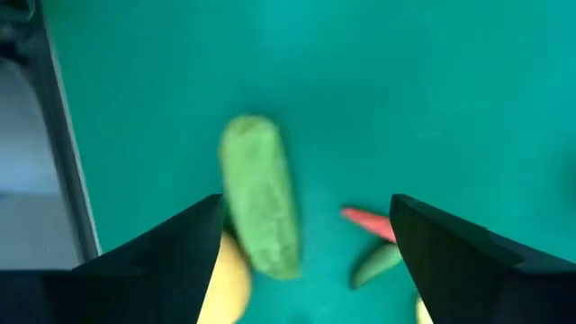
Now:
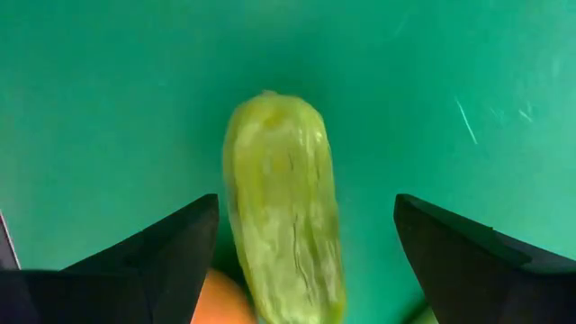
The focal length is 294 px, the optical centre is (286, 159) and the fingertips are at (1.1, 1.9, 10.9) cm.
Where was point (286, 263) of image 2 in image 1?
[256, 210]
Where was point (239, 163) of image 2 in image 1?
[227, 153]
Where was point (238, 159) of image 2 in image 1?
[227, 151]
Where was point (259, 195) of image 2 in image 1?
[238, 171]
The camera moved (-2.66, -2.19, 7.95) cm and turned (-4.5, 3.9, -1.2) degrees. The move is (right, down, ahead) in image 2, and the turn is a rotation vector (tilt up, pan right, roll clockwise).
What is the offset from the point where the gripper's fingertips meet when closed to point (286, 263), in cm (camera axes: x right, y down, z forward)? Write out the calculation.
Match in image 1: (256, 210)
Lens distortion: small
Without the rotation = (256, 210) rotated by (4.5, -3.9, 1.2) degrees = (235, 186)
Shift in y = 186 - 263 = -77 px
Pixels from centre = 186 - 159 = 27 px
Depth = (focal length * move down - pixels from centre * move ahead) / shift = (294 * (-2.19) - 27 * 7.95) / (-77) = (-643.86 - 214.65) / (-77) = -858.51 / (-77) = 11.1 cm
Right of the camera = (x - centre x) * depth / focal length = (286 - 286) * 11.1 / 294 = 0.0 cm
Down from the camera = (y - centre y) * depth / focal length = (263 - 159) * 11.1 / 294 = 3.9 cm
From the fingertips = (right, down, depth) - fingertips = (0.0, 3.9, 11.1) - (1.1, 1.9, 10.9) = (-1.1, 2.0, 0.2) cm
Between the fingers? no
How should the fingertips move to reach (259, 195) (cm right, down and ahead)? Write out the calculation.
Match in image 1: (238, 171)
Lens distortion: small
Without the rotation = (238, 171) rotated by (4.5, -3.9, 1.2) degrees = (217, 147)
Shift in y = 147 - 195 = -48 px
Pixels from centre = 147 - 159 = -12 px
Depth = (focal length * move down - pixels from centre * move ahead) / shift = (294 * (-2.19) - (-12) * 7.95) / (-48) = (-643.86 - (-95.4)) / (-48) = -548.46 / (-48) = 11.4 cm
Right of the camera = (x - centre x) * depth / focal length = (259 - 286) * 11.4 / 294 = -1.0 cm
Down from the camera = (y - centre y) * depth / focal length = (195 - 159) * 11.4 / 294 = 1.4 cm
From the fingertips = (right, down, depth) - fingertips = (-1.0, 1.4, 11.4) - (1.1, 1.9, 10.9) = (-2.1, -0.5, 0.5) cm
Between the fingers? maybe
